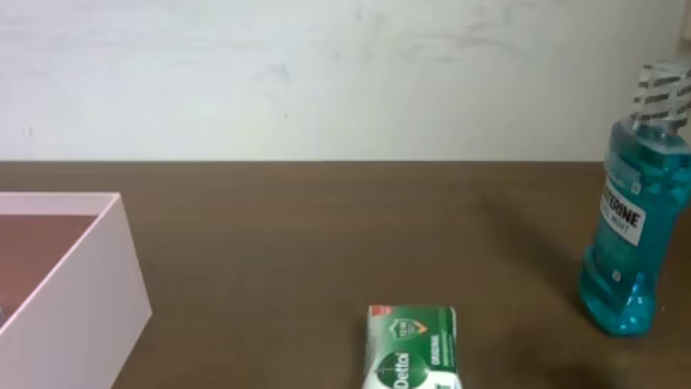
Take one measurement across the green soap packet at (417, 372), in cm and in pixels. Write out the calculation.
Real size ≈ 4.9 cm
Edge pixels: (366, 372), (456, 372)
Apparent size = 456 - 366 = 90 px
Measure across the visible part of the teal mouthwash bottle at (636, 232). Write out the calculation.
Real size ≈ 17.7 cm
Edge pixels: (614, 335), (673, 63)
Apparent size = √((673 - 614)² + (335 - 63)²) = 278 px
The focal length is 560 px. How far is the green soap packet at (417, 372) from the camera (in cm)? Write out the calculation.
Depth = focal length · real size / apparent size = 560 · 4.9 / 90 = 30.5 cm
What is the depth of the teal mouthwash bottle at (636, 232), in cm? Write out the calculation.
Depth = focal length · real size / apparent size = 560 · 17.7 / 278 = 35.7 cm
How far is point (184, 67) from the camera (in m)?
0.562
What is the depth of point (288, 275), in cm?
42.8
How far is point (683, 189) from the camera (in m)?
0.333
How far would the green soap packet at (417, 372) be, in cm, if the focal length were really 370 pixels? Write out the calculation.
Depth = focal length · real size / apparent size = 370 · 4.9 / 90 = 20.1 cm
